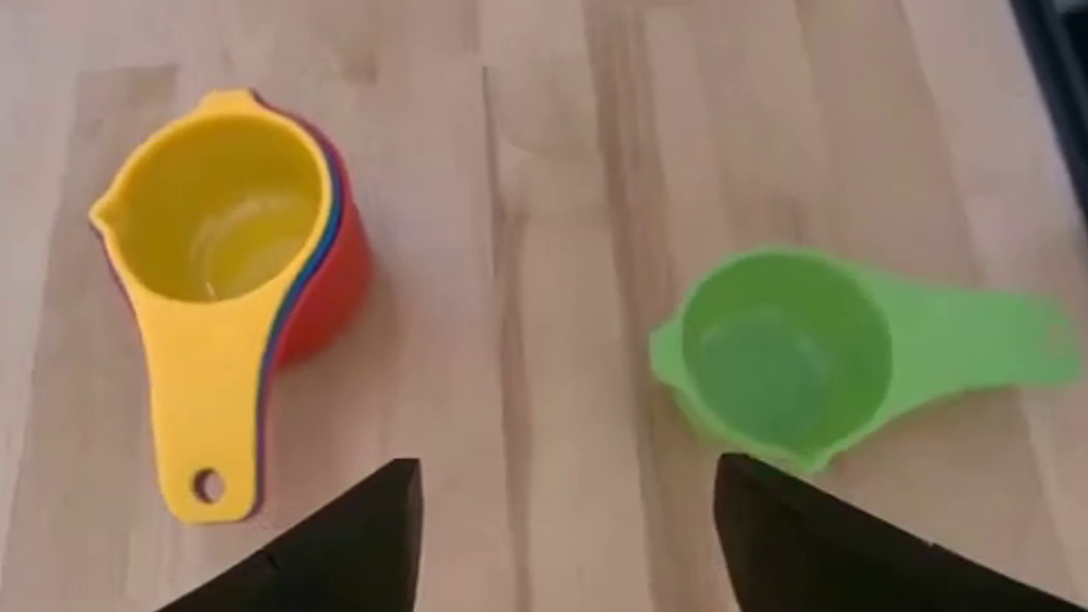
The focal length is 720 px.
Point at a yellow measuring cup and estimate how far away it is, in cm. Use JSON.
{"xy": [212, 212], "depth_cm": 27.0}
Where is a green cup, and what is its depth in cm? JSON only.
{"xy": [808, 346], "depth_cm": 26.3}
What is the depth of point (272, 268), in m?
0.28
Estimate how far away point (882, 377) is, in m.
0.23
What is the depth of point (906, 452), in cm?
25.6
